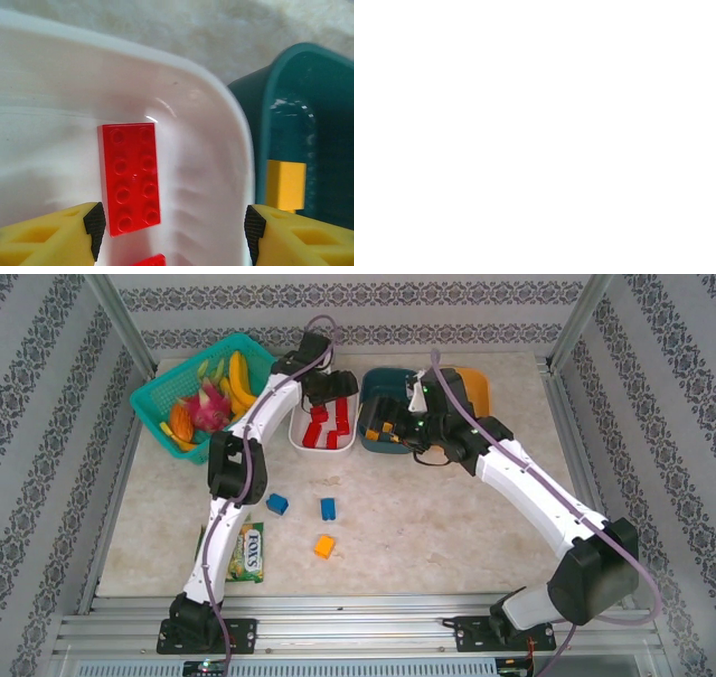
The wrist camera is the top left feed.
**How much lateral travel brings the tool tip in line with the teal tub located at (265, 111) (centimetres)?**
Right by 4.8 cm

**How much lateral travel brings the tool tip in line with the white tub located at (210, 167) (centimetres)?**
Right by 2.0 cm

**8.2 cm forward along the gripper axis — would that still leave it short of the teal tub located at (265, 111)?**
No

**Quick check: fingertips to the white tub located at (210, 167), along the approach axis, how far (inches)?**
Around 1.3 in

